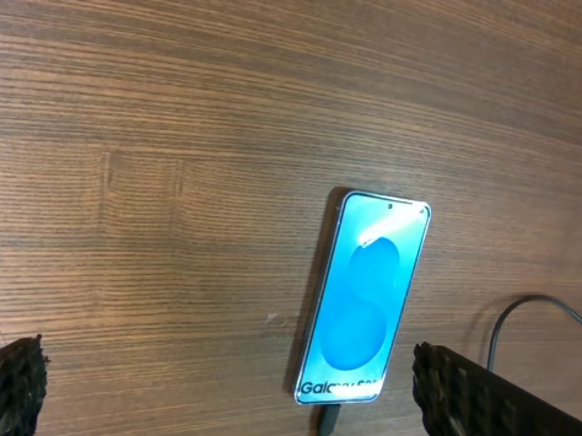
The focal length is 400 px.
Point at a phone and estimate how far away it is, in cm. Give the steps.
Pixel: (377, 237)
Opposite edges: (340, 402), (386, 197)
Span in the image = √((386 - 340)² + (402 - 197)²) = 210 px
Physical span ≈ 14.4 cm
Depth = focal length × physical span / span in the image = 400 × 14.4 / 210 = 27.4 cm
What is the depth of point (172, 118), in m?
0.202
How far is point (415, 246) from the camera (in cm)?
26.5
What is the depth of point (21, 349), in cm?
8.7
